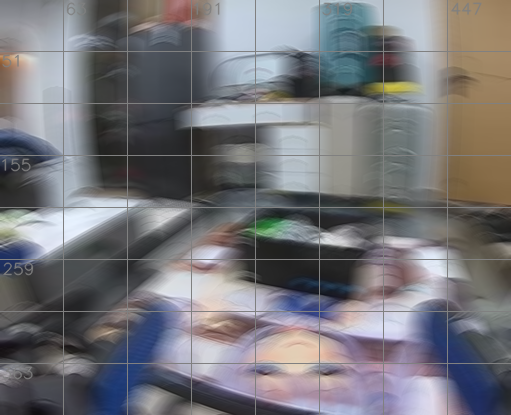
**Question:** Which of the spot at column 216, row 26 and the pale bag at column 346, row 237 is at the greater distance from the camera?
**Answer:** spot at column 216, row 26

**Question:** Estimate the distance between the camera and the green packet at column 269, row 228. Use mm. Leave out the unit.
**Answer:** 426

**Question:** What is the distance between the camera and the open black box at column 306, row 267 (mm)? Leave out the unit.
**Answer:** 364

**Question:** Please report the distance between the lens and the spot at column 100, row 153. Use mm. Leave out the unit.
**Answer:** 2715

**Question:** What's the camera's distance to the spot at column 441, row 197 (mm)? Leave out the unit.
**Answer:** 2039

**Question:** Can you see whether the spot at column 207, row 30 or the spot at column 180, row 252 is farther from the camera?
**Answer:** spot at column 207, row 30

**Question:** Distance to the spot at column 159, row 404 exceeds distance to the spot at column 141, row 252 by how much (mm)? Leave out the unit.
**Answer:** 88

